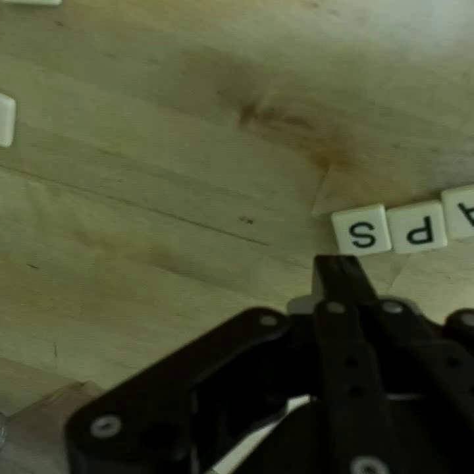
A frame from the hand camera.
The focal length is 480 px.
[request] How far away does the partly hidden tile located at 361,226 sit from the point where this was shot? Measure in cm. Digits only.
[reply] 17.7
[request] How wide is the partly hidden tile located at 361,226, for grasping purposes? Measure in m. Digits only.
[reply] 0.019
